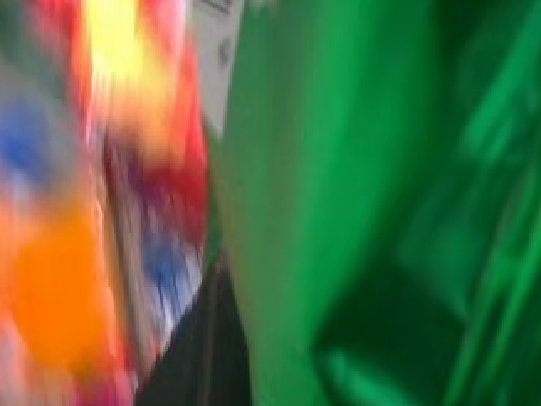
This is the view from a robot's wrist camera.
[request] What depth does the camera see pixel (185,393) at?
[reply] 0.067 m.
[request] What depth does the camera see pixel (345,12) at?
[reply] 0.052 m.
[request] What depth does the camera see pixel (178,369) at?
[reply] 0.070 m.
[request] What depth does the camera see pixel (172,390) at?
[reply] 0.069 m.
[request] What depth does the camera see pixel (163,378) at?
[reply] 0.071 m.
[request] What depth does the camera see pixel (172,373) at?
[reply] 0.071 m.
